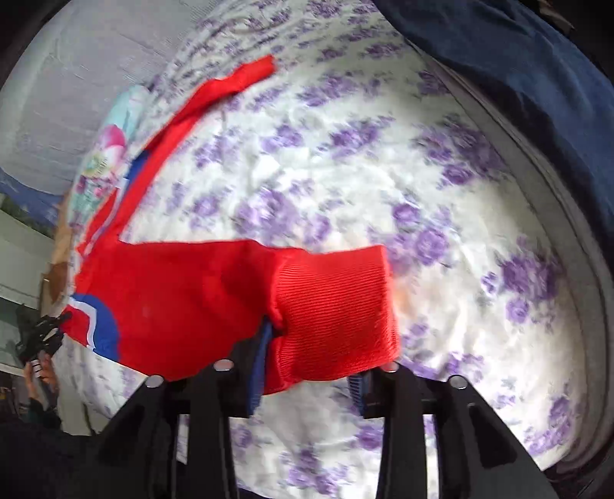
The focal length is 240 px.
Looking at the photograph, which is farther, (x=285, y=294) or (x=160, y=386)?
(x=285, y=294)

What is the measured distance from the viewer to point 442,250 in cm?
12.4

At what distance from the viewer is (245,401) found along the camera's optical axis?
65 millimetres

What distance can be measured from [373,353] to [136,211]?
422 mm

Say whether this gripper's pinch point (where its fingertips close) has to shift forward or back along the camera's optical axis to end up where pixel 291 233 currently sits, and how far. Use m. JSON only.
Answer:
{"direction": "forward", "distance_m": 0.045}

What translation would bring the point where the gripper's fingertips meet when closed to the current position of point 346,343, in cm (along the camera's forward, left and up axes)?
(-4.3, -1.3, 0.5)

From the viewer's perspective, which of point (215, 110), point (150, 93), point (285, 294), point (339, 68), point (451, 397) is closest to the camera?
point (451, 397)

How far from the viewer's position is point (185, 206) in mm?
246

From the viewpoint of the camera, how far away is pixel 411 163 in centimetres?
14.6

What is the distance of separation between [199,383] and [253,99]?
0.333 metres

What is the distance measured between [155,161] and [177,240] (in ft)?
0.651

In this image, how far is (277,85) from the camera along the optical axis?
0.252 metres

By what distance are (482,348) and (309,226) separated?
13.9cm

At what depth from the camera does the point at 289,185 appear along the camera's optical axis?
18.8 cm

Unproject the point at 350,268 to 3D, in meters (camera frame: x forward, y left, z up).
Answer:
(0.104, -0.018, -0.003)

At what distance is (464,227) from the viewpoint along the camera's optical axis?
0.120 meters

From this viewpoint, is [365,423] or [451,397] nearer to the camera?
[451,397]

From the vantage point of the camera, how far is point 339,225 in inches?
6.25

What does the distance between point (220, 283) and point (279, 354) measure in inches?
3.42

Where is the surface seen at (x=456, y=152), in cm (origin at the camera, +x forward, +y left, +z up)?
(13.2, -10.6, 7.8)

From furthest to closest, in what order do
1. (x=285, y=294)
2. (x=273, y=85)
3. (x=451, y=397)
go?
(x=273, y=85), (x=285, y=294), (x=451, y=397)

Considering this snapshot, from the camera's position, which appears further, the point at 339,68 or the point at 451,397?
the point at 339,68

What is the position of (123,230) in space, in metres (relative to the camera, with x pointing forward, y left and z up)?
(0.327, 0.335, 0.057)

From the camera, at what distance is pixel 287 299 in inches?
4.07

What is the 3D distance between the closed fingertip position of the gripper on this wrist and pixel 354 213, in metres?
0.080

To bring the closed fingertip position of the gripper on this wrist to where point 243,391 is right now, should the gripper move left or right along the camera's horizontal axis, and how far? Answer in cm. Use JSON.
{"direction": "left", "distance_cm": 2.3}

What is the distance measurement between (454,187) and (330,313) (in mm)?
116
